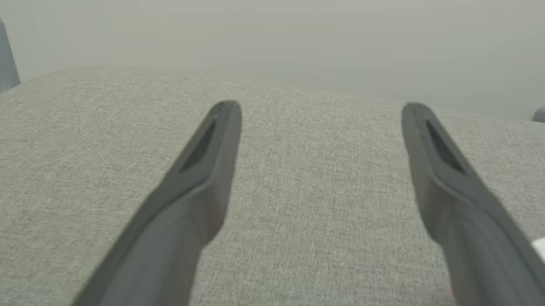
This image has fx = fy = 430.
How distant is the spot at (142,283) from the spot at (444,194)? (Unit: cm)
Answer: 5.2cm
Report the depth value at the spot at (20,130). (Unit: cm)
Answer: 33.2cm
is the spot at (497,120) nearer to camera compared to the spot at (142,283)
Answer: No
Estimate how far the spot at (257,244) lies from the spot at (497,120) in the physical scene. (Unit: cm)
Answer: 24.9cm
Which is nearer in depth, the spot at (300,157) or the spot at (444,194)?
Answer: The spot at (444,194)
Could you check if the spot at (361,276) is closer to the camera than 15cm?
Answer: No
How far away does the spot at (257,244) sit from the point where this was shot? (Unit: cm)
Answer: 23.8cm
